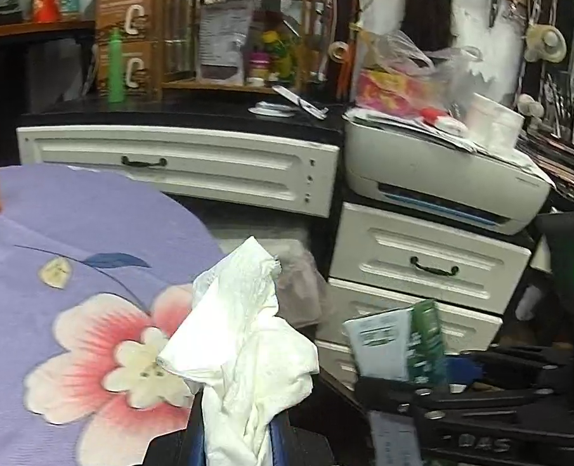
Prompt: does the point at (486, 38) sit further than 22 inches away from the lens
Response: yes

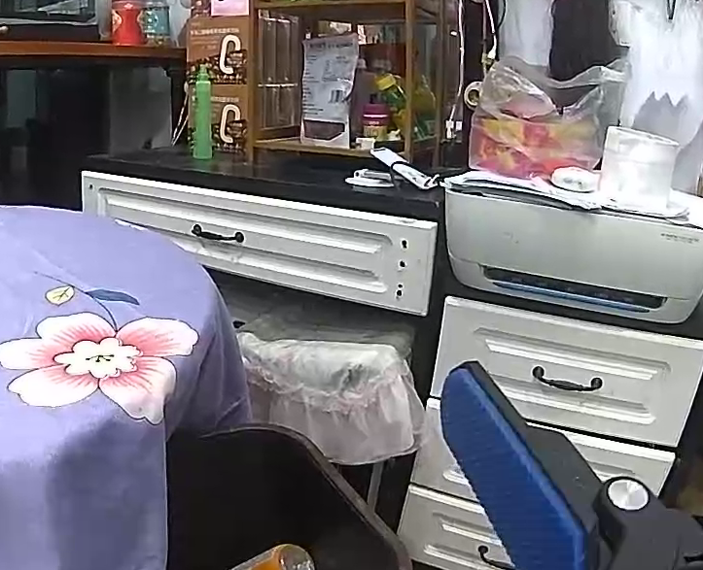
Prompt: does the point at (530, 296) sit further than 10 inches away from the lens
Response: yes

